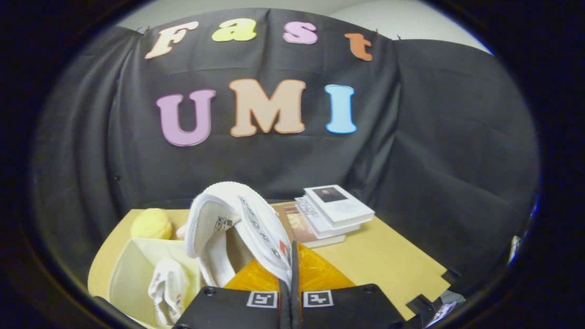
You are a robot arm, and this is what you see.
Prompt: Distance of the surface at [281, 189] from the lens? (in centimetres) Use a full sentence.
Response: Seen from the camera, the surface at [281, 189] lies at a depth of 95.7 cm.

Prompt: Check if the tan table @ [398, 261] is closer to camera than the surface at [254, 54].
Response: Yep.

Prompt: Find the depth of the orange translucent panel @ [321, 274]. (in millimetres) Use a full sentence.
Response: The range from the camera to the orange translucent panel @ [321, 274] is 84 mm.

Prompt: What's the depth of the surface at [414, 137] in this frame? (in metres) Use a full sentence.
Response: The surface at [414, 137] sits 0.870 m from the camera.

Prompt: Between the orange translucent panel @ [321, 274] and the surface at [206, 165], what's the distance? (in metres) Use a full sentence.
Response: distance from the orange translucent panel @ [321, 274] to the surface at [206, 165] is roughly 0.848 m

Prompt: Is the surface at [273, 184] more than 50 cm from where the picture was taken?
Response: Yep.

